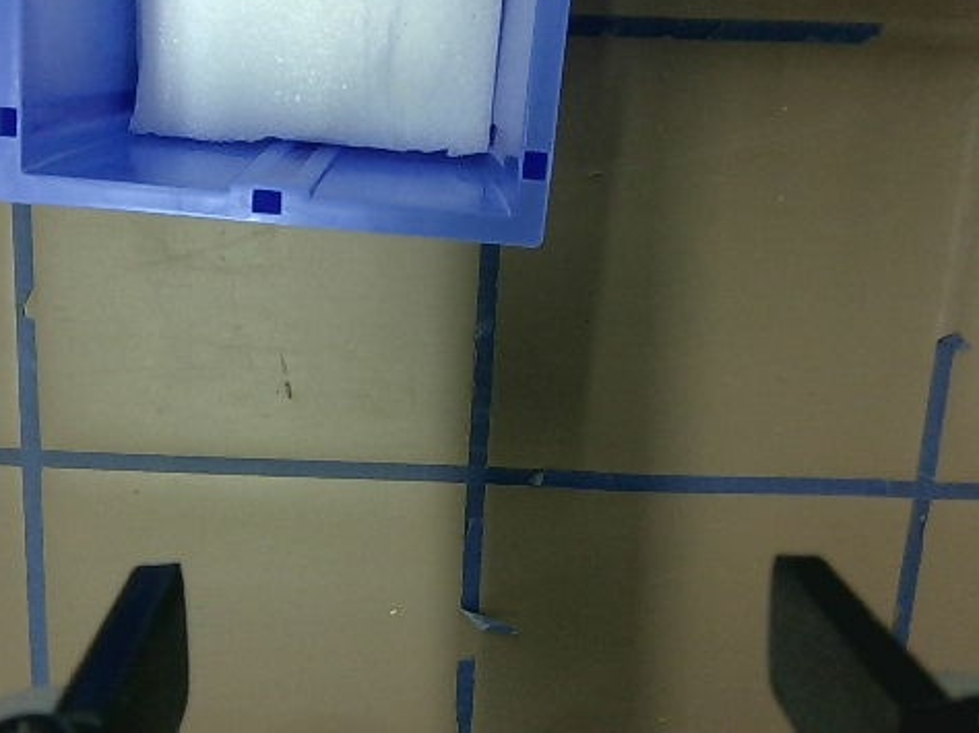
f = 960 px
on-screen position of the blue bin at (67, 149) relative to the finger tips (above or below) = above
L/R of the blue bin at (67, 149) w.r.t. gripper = left
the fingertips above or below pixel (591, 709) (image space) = above
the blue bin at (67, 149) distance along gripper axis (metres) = 0.231
